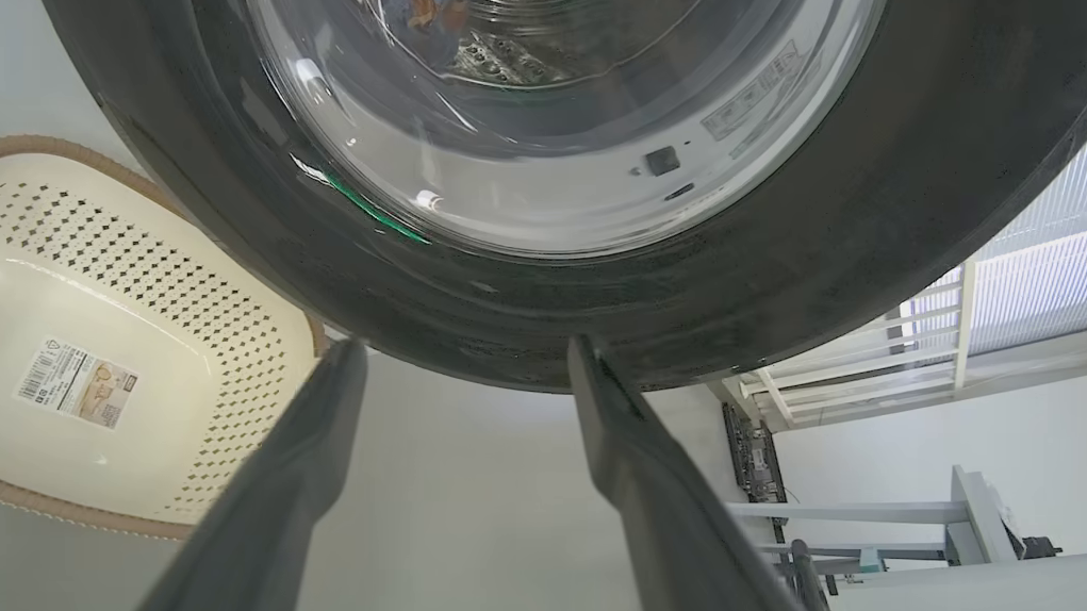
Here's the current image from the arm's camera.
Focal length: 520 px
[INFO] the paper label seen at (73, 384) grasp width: 0.048 m.
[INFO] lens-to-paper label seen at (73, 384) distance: 0.401 m.
